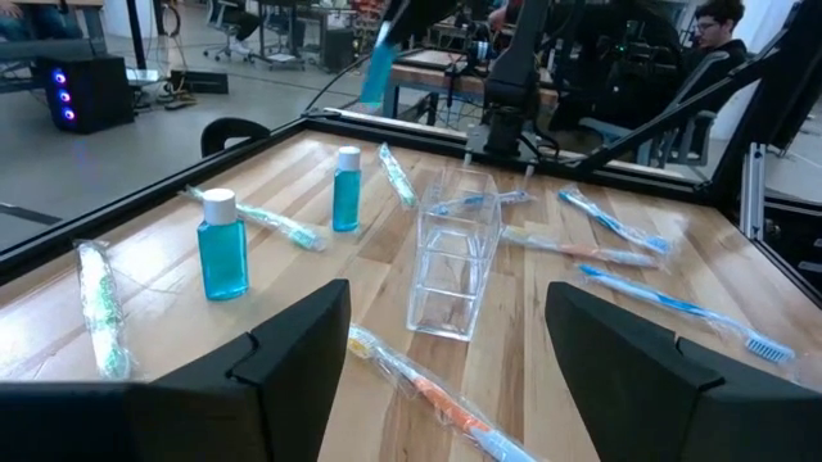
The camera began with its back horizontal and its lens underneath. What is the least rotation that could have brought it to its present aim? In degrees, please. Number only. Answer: 61
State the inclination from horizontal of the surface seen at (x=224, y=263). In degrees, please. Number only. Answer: 89
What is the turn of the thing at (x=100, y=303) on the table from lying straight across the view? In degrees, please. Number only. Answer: 53
